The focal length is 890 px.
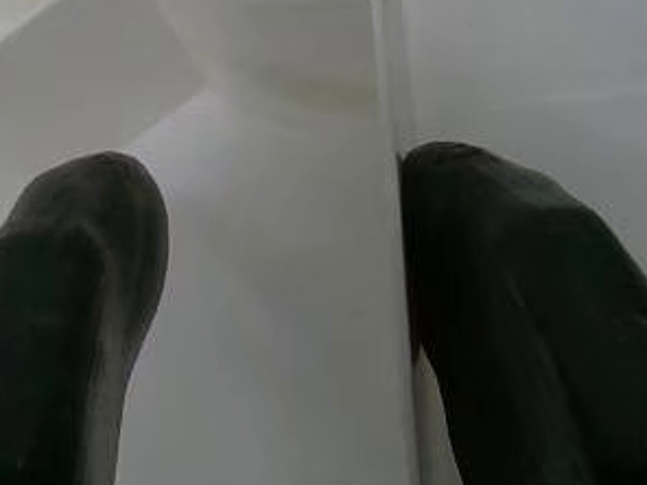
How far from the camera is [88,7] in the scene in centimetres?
12.1

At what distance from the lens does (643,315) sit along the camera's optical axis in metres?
0.07

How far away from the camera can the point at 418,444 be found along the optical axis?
0.09 meters

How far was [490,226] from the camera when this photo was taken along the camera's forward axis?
7.7 cm

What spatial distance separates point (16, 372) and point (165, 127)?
0.08 m

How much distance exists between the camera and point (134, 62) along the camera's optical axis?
0.427 feet

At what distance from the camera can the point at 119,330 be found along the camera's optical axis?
7.5 centimetres

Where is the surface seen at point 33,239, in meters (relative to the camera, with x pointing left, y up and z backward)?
(0.024, 0.000, -0.071)

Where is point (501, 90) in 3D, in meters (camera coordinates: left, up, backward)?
(-0.025, 0.021, -0.127)

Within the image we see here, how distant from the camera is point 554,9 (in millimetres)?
128

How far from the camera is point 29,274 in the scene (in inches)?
2.64

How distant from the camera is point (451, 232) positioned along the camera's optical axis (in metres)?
0.08

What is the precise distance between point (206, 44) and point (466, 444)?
0.07m

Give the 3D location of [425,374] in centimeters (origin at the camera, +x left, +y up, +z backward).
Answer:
(-1.0, -1.3, -9.2)
